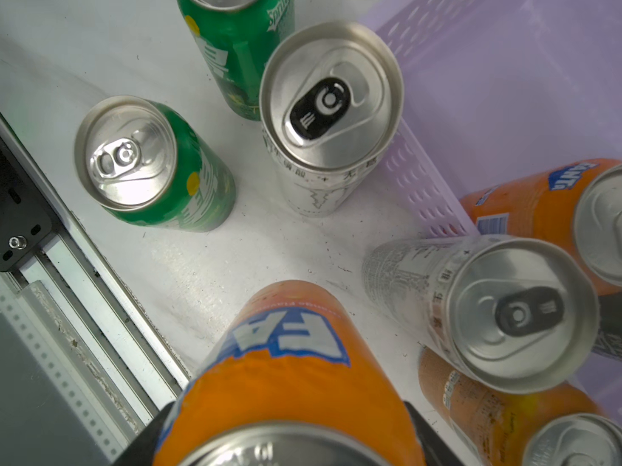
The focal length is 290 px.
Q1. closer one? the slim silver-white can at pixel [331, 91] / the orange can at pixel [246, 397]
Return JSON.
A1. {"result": "orange can"}

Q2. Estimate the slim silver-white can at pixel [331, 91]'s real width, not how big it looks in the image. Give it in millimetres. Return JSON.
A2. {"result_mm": 57}

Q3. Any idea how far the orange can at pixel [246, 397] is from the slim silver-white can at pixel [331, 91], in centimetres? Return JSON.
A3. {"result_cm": 10.5}

